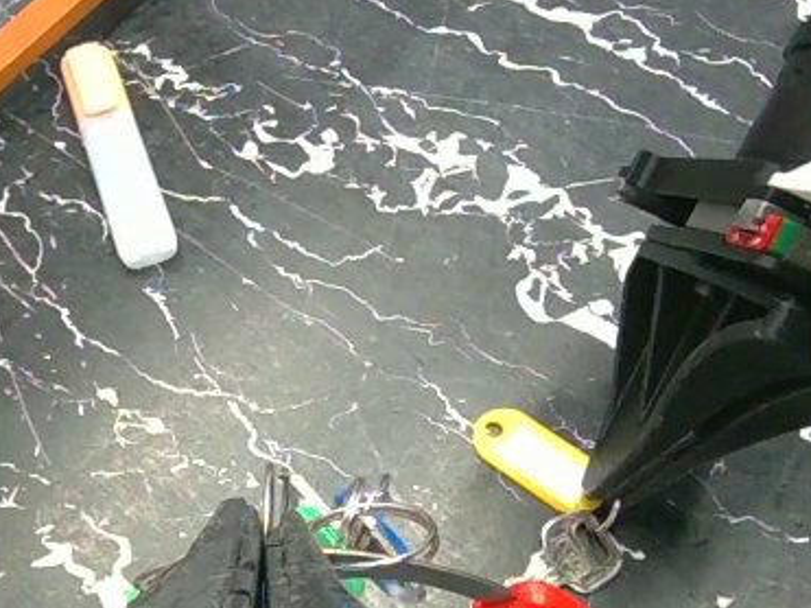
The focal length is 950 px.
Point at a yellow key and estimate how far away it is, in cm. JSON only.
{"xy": [527, 453], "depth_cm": 31.9}
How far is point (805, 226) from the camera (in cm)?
19.7
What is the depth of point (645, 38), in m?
0.407
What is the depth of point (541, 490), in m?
0.313
